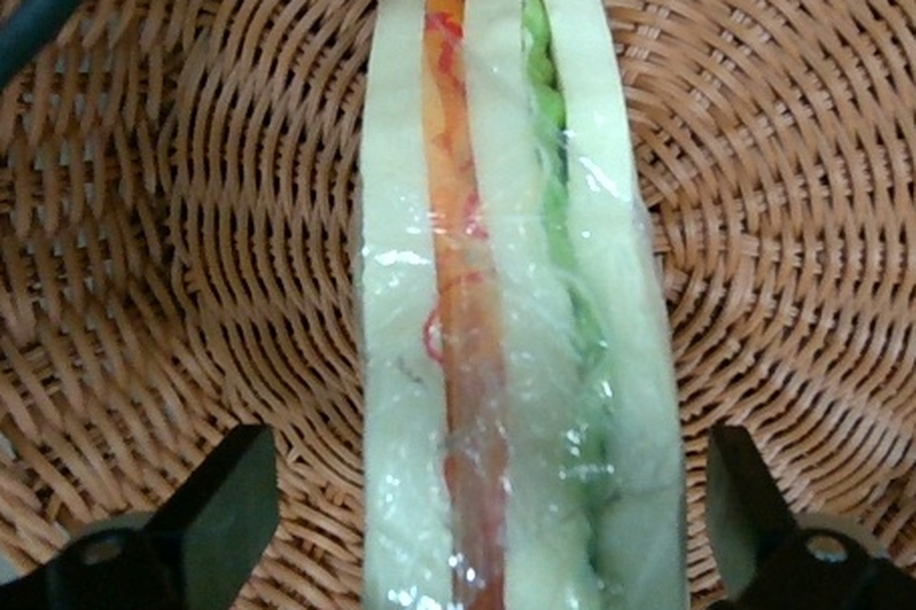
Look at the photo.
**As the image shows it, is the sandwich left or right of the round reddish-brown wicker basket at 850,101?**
left

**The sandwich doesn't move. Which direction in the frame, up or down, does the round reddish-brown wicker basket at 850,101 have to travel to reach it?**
down

